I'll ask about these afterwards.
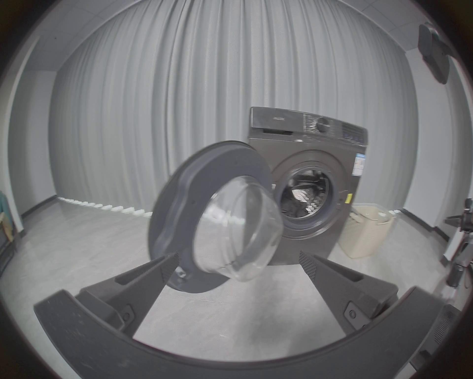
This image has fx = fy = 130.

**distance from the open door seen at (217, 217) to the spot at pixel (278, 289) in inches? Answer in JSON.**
{"estimate_in": 24.9}

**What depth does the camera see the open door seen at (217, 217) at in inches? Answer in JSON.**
{"estimate_in": 9.9}

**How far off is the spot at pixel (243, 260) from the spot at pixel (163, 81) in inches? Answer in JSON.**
{"estimate_in": 51.8}

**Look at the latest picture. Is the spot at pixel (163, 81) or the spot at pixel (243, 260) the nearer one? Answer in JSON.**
{"estimate": "spot at pixel (243, 260)"}

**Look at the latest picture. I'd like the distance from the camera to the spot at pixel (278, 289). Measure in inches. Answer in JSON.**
{"estimate_in": 22.0}

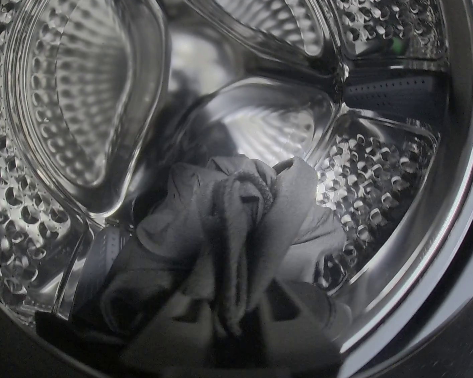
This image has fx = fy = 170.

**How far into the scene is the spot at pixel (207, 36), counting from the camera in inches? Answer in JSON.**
{"estimate_in": 5.4}

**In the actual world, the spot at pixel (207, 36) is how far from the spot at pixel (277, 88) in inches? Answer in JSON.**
{"estimate_in": 4.4}

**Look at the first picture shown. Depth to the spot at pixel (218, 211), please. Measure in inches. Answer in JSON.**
{"estimate_in": 10.0}

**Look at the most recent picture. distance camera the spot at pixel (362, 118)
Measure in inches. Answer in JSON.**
{"estimate_in": 9.1}

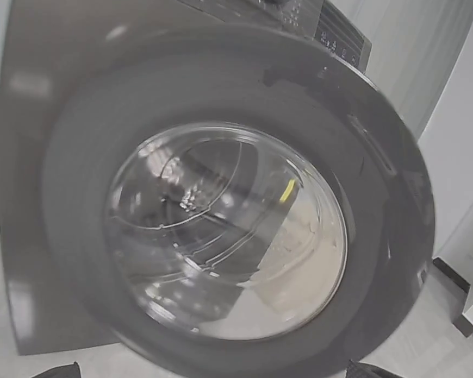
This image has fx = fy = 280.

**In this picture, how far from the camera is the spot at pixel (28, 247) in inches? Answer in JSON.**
{"estimate_in": 13.7}

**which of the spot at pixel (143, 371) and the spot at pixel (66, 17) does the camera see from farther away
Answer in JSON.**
{"estimate": "spot at pixel (143, 371)"}

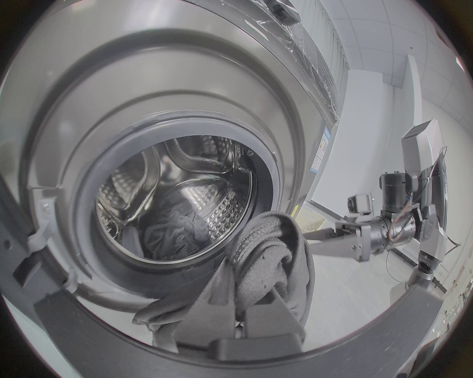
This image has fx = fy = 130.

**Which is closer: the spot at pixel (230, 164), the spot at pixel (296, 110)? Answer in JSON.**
{"estimate": "spot at pixel (296, 110)"}

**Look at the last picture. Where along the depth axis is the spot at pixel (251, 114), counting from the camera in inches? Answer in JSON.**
{"estimate_in": 5.3}

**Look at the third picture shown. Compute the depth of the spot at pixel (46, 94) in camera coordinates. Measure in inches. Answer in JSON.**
{"estimate_in": 10.9}

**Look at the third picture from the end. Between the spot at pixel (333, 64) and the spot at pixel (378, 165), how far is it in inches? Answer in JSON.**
{"estimate_in": 7.1}

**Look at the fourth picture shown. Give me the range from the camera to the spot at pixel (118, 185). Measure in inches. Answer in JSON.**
{"estimate_in": 11.9}

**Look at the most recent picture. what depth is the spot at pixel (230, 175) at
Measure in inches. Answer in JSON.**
{"estimate_in": 20.3}

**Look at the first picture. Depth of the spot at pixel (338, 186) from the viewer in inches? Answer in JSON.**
{"estimate_in": 20.5}

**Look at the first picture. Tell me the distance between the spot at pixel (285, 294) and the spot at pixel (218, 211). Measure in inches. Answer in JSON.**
{"estimate_in": 25.7}

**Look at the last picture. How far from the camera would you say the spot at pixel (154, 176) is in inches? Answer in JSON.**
{"estimate_in": 13.5}

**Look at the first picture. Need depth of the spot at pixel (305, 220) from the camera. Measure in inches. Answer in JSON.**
{"estimate_in": 25.4}

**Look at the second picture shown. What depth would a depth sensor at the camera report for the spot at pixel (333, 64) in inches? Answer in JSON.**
{"estimate_in": 8.8}

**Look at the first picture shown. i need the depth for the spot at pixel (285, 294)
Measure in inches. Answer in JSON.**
{"estimate_in": 20.7}

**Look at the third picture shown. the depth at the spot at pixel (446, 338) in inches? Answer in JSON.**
{"estimate_in": 50.5}

